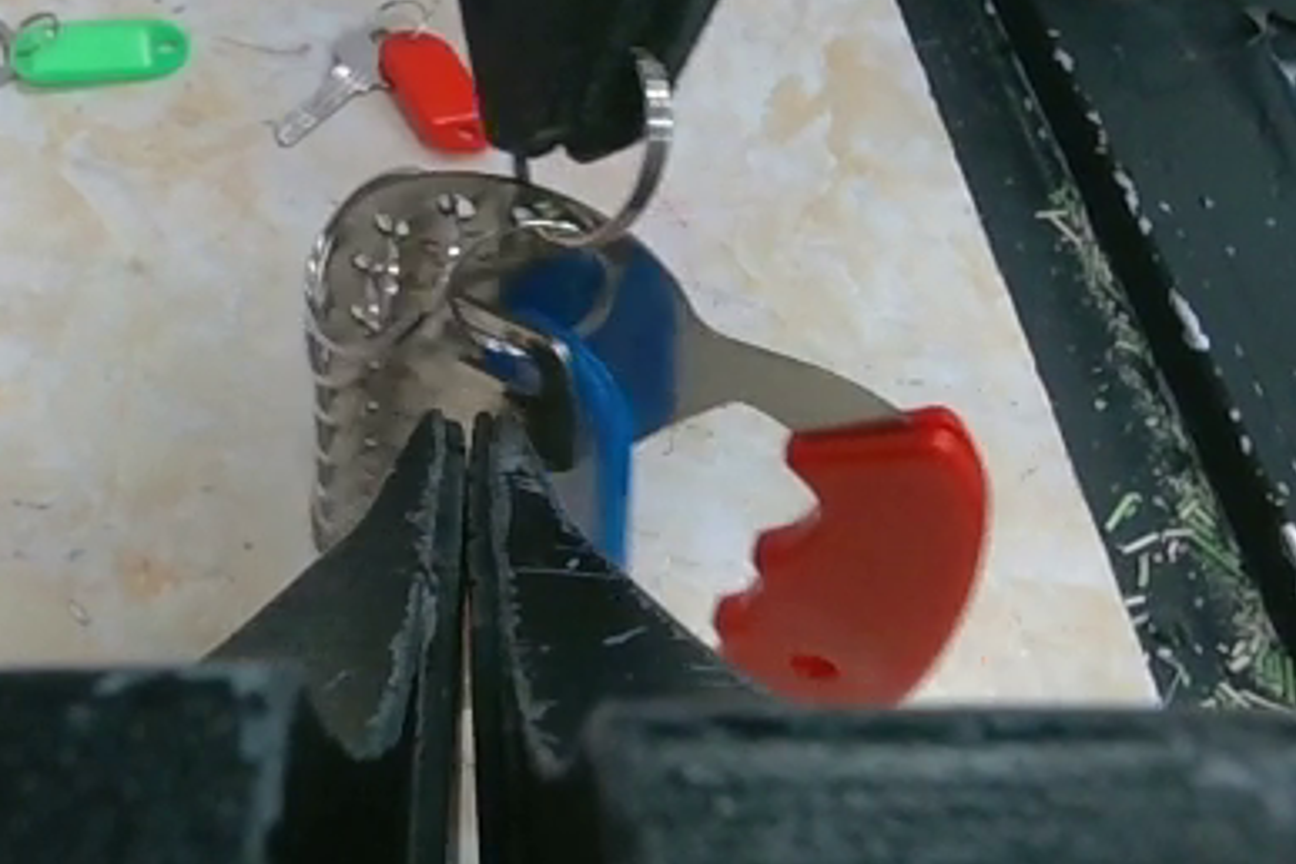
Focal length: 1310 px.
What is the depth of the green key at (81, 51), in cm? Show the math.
True size ~ 4.8 cm
Opposite edges: (11, 51), (189, 51)
Apparent size = 189 - 11 = 178 px
Distance = focal length * true size / apparent size = 1310 * 4.8 / 178 = 35.3 cm
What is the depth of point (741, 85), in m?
0.369
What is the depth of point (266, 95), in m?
0.359
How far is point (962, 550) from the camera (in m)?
0.150
